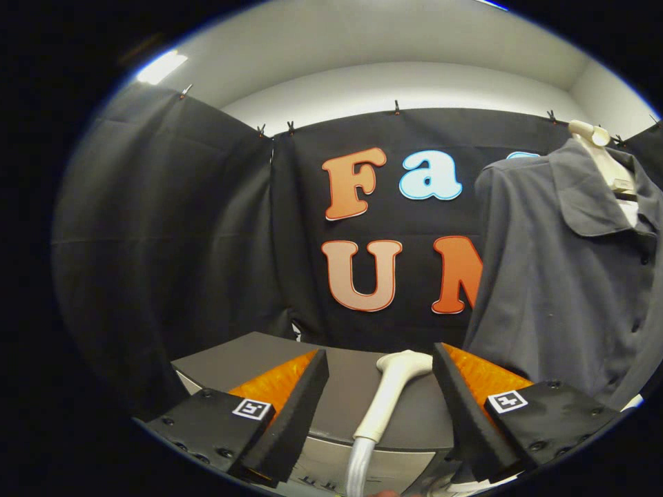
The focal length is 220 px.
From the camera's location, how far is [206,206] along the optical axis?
74.9cm

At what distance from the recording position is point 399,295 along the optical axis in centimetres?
81.3

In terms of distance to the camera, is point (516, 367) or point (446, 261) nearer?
point (516, 367)

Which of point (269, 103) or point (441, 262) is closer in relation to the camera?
point (441, 262)

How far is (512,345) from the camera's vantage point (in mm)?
137

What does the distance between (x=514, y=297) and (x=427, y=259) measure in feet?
2.078

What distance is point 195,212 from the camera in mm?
702

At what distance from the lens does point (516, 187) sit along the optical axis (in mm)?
164

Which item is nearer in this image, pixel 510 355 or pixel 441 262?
pixel 510 355

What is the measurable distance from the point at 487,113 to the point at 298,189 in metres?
1.022

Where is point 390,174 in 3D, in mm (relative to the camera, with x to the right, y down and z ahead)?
(232, -351, 850)

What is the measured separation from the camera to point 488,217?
0.204 m

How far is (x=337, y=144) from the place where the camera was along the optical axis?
0.944 m

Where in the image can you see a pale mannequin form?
(597, 148)

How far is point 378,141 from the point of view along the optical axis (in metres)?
0.872

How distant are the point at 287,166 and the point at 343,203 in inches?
14.65

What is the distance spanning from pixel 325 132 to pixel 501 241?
1.040 m

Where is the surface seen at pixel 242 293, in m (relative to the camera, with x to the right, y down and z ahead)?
(-0.395, 0.213, 0.890)

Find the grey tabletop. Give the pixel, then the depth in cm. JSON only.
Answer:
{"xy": [241, 355], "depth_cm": 45.5}
